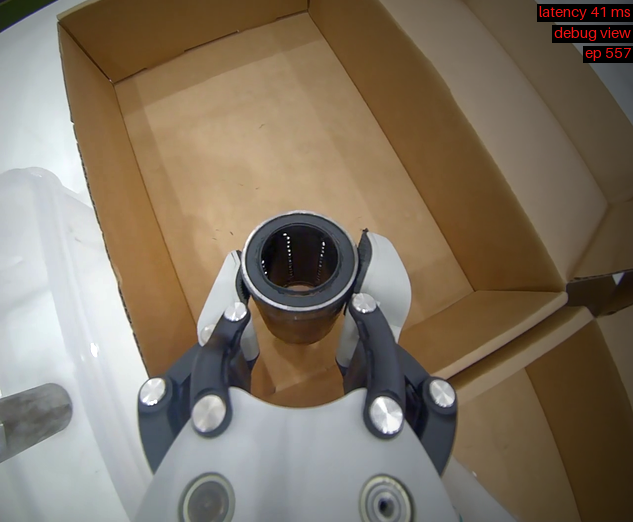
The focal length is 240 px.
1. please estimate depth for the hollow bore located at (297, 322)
Maybe 105 millimetres.
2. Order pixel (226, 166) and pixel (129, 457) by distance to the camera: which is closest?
It's pixel (129, 457).
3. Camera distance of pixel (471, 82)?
It's 141 millimetres away.
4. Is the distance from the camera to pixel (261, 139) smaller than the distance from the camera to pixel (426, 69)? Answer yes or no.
no
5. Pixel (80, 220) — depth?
107 millimetres or so.
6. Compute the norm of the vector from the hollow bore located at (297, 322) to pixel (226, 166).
148 millimetres
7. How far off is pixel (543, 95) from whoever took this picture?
That's 222 millimetres.
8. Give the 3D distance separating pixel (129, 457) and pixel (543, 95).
They're about 416 millimetres apart.
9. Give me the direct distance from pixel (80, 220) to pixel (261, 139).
The distance is about 139 millimetres.
